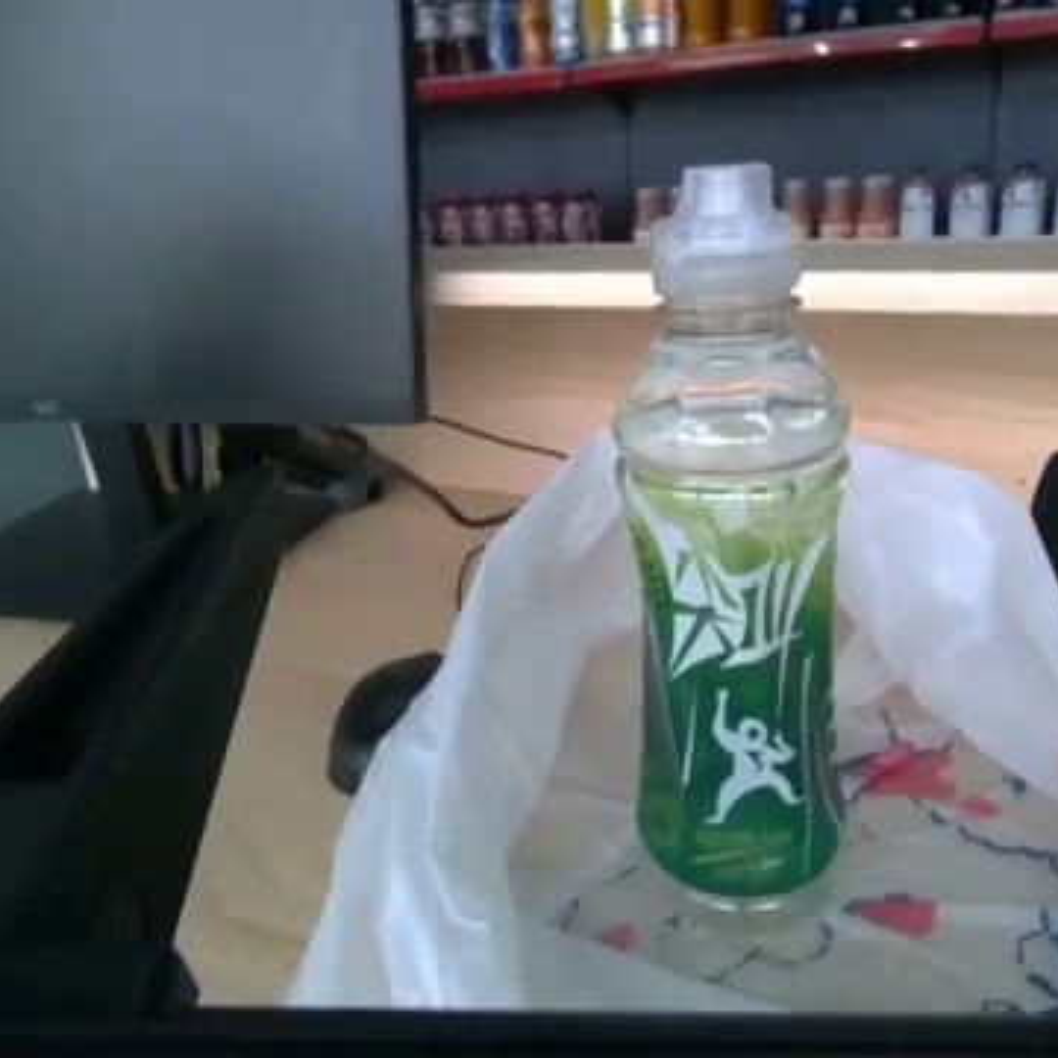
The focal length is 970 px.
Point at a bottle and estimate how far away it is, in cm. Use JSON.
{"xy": [730, 427], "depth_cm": 23.4}
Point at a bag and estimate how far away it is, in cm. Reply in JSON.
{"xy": [1003, 906], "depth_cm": 31.7}
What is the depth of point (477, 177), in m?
2.24
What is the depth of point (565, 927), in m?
0.32
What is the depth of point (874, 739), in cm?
39.8
